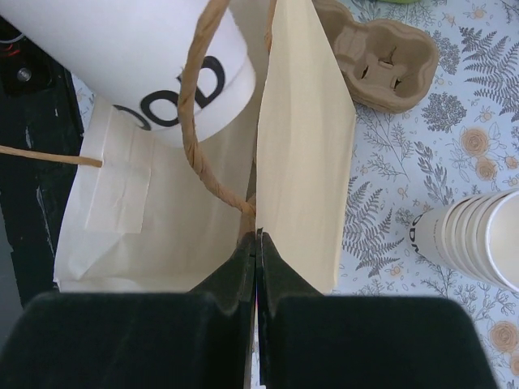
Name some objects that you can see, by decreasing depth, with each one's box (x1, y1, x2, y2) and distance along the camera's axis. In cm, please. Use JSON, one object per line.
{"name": "brown cardboard cup carrier", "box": [314, 0, 439, 113], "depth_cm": 42.4}
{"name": "white paper cup", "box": [409, 199, 466, 267], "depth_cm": 35.9}
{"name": "white paper cup", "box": [445, 194, 483, 278], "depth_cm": 30.5}
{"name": "white paper cup", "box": [475, 190, 519, 292], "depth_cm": 25.2}
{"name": "white paper cup", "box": [0, 0, 255, 147], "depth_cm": 11.1}

